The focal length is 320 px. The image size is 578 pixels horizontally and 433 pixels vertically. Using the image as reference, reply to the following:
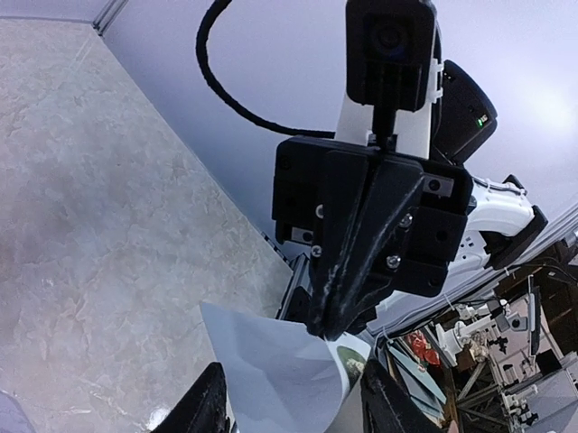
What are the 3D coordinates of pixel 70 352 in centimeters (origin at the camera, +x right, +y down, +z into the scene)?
(-19.8, 12.2, 22.4)

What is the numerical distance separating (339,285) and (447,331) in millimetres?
1384

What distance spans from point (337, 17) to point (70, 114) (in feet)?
1.559

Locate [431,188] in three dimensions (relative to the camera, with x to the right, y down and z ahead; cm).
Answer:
(6.9, -1.4, 14.7)

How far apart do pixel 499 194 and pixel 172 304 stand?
411 millimetres

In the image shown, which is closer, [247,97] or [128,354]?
[128,354]

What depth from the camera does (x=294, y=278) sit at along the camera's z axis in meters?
0.618

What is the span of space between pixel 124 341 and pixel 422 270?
285mm

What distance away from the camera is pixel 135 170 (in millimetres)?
431

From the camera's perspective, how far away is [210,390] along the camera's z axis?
0.076m

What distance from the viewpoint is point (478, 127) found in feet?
0.611

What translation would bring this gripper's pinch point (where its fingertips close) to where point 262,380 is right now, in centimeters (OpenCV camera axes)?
(-1.1, 0.8, 1.0)

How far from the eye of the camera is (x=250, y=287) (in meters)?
0.498

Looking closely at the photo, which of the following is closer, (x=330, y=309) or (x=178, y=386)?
(x=330, y=309)

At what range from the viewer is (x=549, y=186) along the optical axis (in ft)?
1.718

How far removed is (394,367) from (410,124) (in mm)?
670

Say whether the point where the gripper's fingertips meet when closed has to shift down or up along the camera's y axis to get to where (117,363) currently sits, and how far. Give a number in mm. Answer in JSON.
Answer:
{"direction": "down", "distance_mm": 92}

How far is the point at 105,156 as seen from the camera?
39.2 centimetres

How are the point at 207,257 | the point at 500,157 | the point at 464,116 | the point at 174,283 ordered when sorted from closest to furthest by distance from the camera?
the point at 464,116
the point at 174,283
the point at 207,257
the point at 500,157

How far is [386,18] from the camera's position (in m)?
0.100

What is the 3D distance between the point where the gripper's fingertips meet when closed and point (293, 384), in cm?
1.0

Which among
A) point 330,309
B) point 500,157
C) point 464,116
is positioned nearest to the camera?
point 330,309

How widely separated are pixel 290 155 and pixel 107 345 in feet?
0.851

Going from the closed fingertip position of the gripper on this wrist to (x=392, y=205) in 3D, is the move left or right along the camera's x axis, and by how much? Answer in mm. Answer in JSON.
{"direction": "right", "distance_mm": 36}

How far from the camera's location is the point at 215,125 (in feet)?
2.061

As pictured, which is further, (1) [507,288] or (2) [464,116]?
(1) [507,288]

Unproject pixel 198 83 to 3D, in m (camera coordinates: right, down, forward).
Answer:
(-0.189, -0.276, 0.602)
